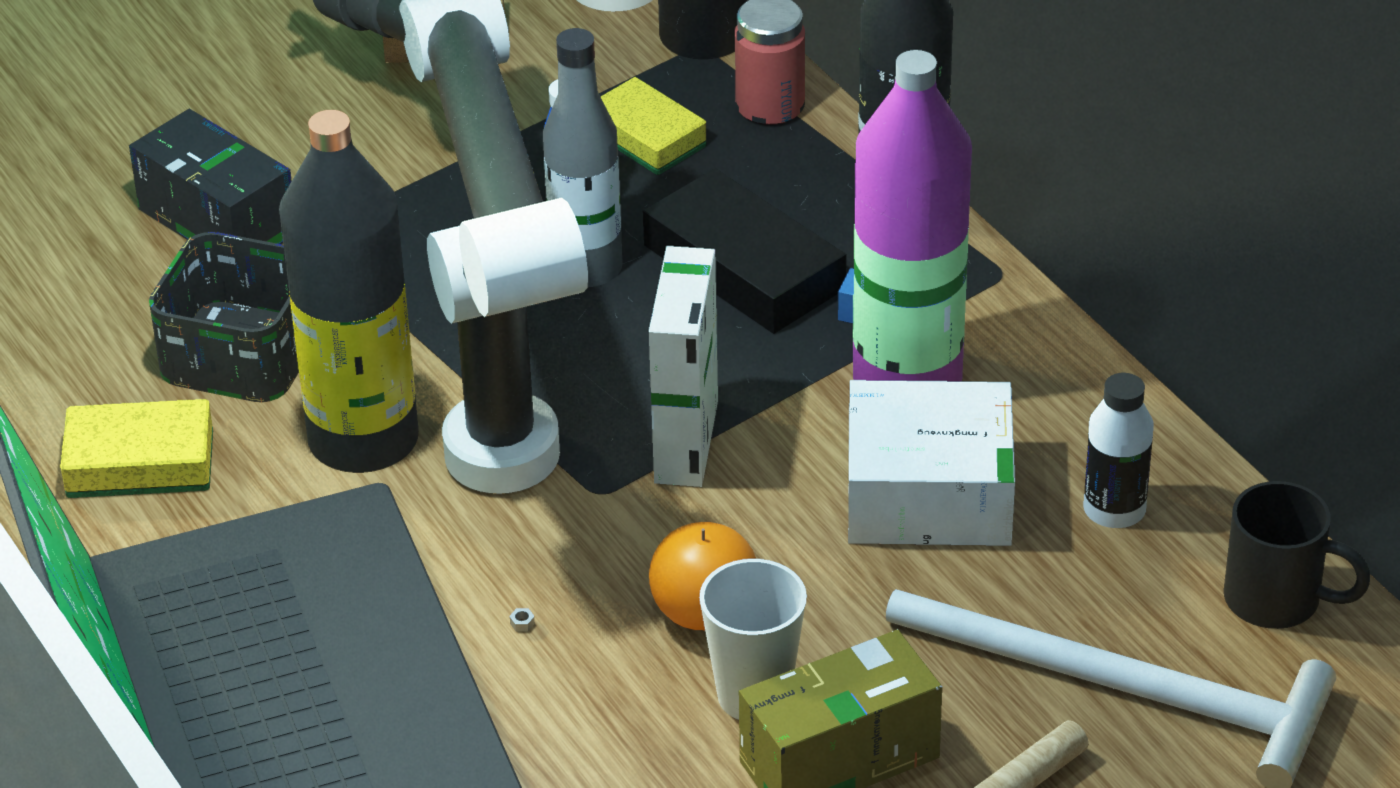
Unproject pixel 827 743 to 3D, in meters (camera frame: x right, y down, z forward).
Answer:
(0.089, 0.243, 2.498)

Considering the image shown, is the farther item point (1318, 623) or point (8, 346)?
point (8, 346)

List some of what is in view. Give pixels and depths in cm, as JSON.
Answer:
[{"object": "jar", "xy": [770, 61], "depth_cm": 307.1}]

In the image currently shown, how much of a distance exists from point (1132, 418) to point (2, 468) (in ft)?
2.723

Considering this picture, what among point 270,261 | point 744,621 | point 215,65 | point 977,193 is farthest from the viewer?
point 977,193

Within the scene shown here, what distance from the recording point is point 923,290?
9.060 feet

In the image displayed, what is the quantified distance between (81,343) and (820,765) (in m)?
0.781

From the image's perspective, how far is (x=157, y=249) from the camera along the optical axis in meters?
3.013

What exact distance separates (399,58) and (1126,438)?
33.43 inches

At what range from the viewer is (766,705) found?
98.74 inches

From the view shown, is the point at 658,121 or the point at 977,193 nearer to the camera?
the point at 658,121

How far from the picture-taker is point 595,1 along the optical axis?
3252 mm

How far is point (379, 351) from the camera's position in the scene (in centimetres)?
273.0

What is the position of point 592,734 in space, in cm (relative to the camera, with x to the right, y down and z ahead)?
(-7.8, 24.6, 259.3)

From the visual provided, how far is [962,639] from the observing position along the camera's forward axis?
2.640 m

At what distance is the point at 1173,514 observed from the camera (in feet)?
9.032

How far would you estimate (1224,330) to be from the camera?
3949mm

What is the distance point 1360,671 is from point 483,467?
680 millimetres
